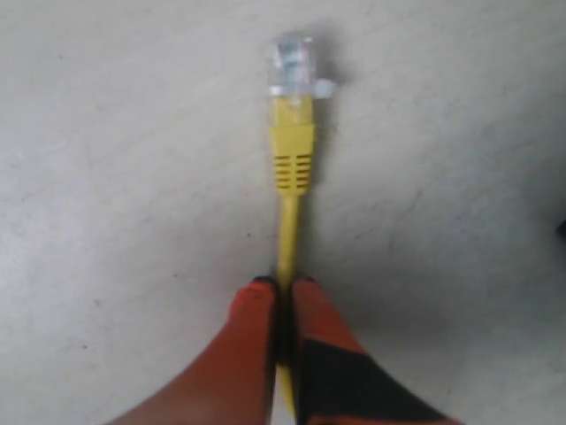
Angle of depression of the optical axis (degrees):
78 deg
